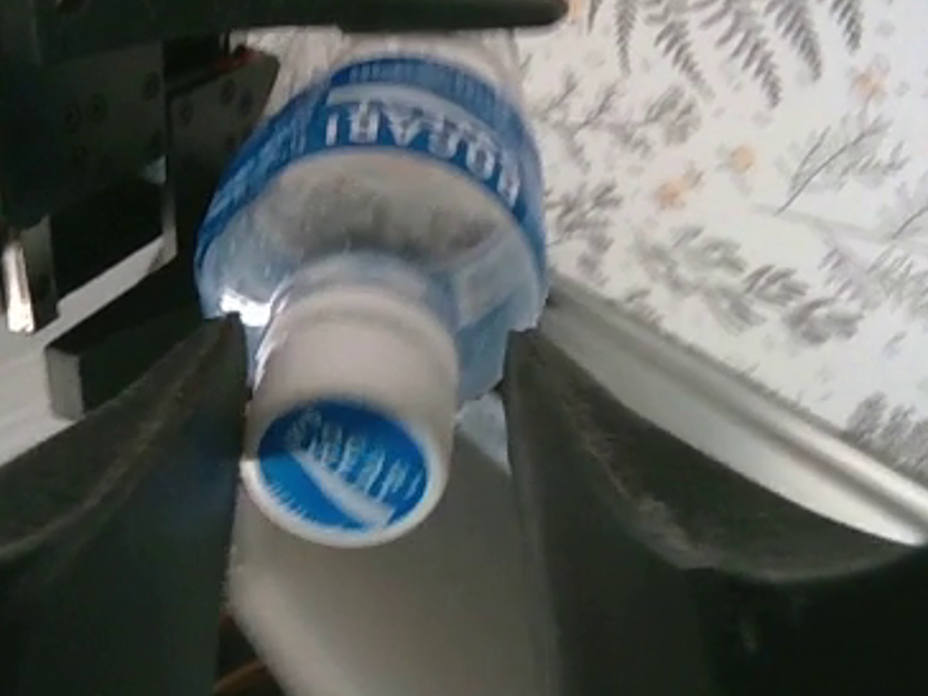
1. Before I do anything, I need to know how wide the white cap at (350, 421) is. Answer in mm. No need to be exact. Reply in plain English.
The breadth of the white cap at (350, 421) is about 28 mm.
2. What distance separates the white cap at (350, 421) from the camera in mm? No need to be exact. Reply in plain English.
The white cap at (350, 421) sits 136 mm from the camera.
